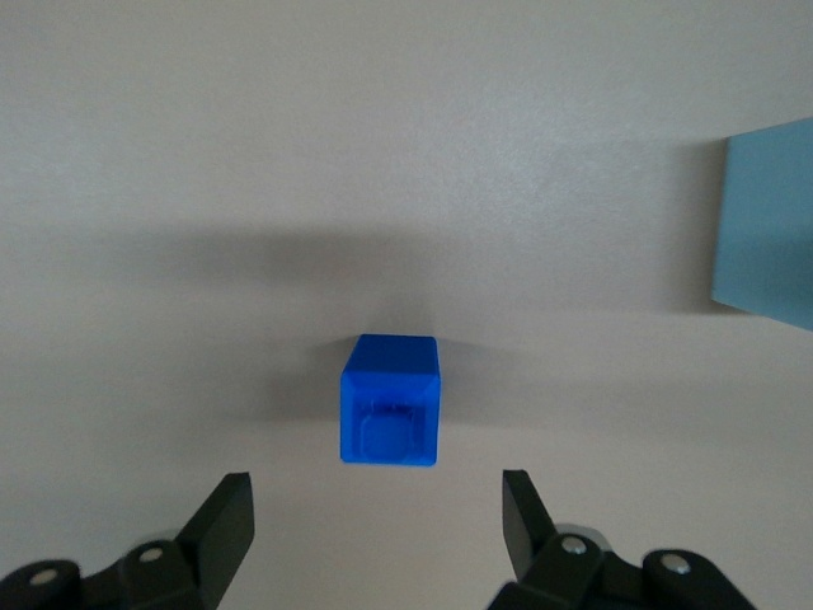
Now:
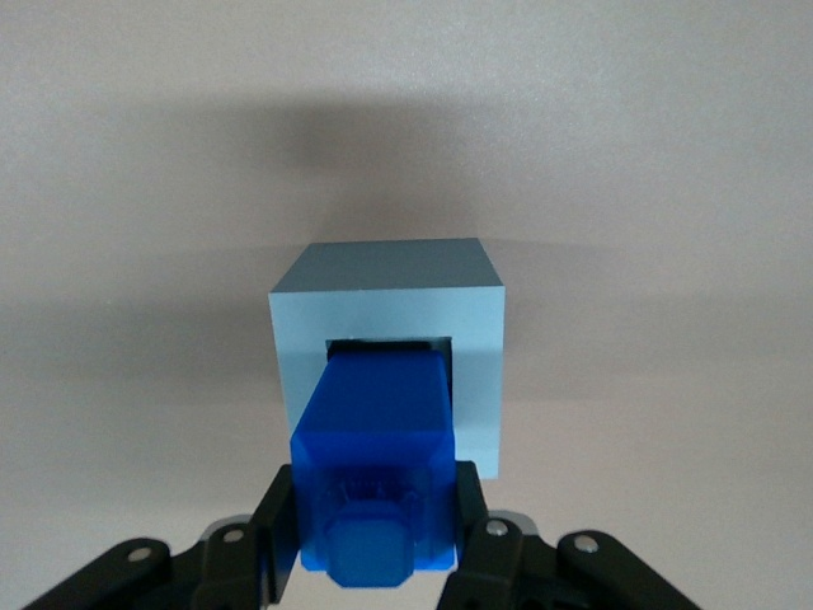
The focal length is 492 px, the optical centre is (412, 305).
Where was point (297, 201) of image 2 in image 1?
[713, 99]
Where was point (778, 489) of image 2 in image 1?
out of view
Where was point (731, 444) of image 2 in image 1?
out of view
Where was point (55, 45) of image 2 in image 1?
out of view
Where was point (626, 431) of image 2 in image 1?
out of view
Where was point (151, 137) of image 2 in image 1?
[589, 31]
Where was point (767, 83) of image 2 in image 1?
out of view
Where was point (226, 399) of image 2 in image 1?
[597, 306]
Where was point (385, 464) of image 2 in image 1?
moved
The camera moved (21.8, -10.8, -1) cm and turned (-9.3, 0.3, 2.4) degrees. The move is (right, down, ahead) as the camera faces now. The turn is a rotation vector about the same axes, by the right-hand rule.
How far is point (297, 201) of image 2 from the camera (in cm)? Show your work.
In image 1: (713, 99)
Lens distortion: small
Without the rotation = (713, 99) rotated by (9.3, -0.3, -2.4) degrees = (725, -16)
Shift in x = 725 - 297 = 428 px
Pixels from centre = 725 - 412 = 313 px
Depth = (focal length * move right - pixels from centre * move ahead) / shift = (492 * 21.8 - 313 * (-1)) / 428 = (10725.6 - (-313)) / 428 = 11038.6 / 428 = 25.8 cm
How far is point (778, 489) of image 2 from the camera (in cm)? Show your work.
In image 1: out of view, so can't triangulate
Estimated depth: about 31.8 cm
